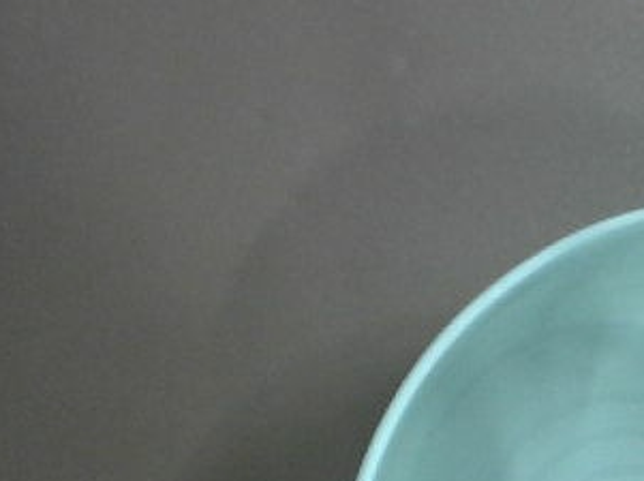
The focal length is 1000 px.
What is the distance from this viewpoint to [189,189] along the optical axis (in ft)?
0.607

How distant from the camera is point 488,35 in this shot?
0.638 ft

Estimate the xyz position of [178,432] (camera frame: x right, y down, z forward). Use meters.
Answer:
(-0.026, 0.035, 0.181)

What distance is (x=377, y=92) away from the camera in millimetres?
191

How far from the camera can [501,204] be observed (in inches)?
7.54

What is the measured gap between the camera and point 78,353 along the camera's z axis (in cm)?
18.0

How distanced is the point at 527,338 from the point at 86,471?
83 millimetres

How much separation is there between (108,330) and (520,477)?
0.080 m

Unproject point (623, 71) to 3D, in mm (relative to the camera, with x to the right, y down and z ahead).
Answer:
(60, -34, 197)

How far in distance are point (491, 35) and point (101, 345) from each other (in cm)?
9.5

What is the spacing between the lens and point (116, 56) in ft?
0.611

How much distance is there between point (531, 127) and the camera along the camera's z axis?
19.4cm

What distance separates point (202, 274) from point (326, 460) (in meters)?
0.041

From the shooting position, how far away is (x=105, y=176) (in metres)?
0.184

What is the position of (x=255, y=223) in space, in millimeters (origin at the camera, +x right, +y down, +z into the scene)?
(-12, -3, 186)

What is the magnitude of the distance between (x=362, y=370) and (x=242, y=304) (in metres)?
0.025

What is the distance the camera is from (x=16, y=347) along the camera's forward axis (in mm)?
180

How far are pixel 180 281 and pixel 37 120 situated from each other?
0.039m
